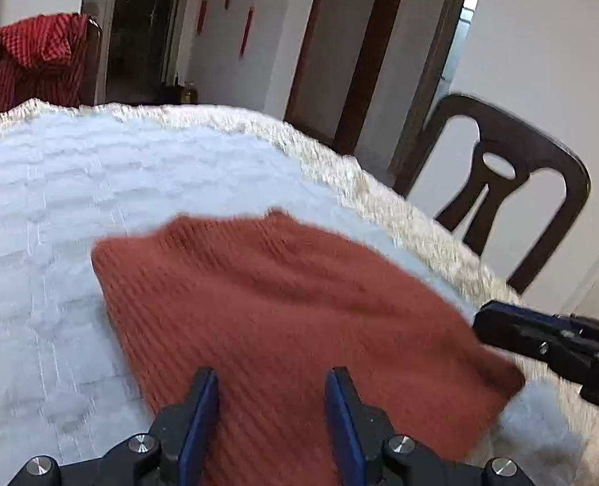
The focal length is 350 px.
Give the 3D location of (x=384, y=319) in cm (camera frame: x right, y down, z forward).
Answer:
(4.6, 4.0, 18.1)

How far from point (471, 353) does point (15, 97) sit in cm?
109.6

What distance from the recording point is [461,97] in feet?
2.202

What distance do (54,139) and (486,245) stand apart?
0.809m

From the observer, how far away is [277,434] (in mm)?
113

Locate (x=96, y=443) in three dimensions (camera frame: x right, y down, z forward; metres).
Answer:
(-0.087, 0.085, 0.116)

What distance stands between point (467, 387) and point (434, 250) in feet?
0.699

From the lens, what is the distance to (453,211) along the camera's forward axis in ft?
2.336

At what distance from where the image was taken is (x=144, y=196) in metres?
0.286

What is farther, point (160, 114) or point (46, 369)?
point (160, 114)

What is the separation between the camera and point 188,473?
2.64 inches

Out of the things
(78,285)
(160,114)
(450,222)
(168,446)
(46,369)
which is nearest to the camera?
(168,446)

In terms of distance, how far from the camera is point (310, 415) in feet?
0.395

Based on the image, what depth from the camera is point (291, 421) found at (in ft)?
0.385

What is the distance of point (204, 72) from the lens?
9.415 ft

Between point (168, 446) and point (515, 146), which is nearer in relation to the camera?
point (168, 446)

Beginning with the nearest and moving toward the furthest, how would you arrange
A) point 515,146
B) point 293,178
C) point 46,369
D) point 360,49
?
point 46,369
point 293,178
point 515,146
point 360,49

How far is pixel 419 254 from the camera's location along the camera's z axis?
0.324 metres

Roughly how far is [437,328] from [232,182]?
9.50 inches

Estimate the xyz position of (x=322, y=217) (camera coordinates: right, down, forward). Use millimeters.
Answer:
(22, -24, 331)

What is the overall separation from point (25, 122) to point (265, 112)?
2.152 m

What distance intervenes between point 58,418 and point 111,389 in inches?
1.21

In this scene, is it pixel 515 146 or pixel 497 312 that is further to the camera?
pixel 515 146
